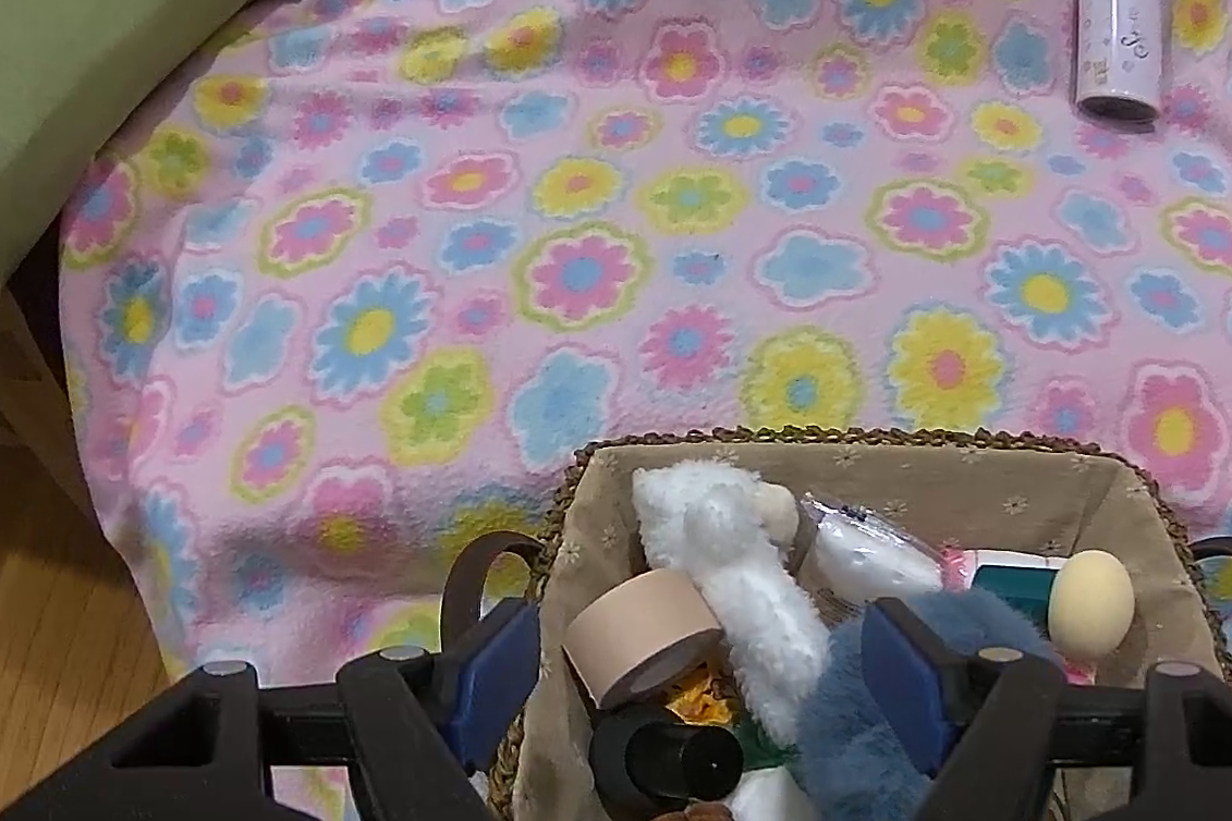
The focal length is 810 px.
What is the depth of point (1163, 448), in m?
0.32
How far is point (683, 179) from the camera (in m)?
0.46
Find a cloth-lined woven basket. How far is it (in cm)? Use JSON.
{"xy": [956, 489], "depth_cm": 31.3}
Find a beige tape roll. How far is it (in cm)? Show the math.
Position in the image: (654, 627)
Edges: (578, 675), (700, 596)
Size in pixels = √((700 − 578)² + (675 − 596)²) = 145 px
True size ≈ 4.6 cm
Distance from the camera = focal length × true size ÷ size in pixels = 810 × 4.6 ÷ 145 = 25.7 cm
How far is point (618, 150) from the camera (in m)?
0.48
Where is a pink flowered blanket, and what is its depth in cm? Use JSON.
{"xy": [659, 92], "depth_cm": 53.1}
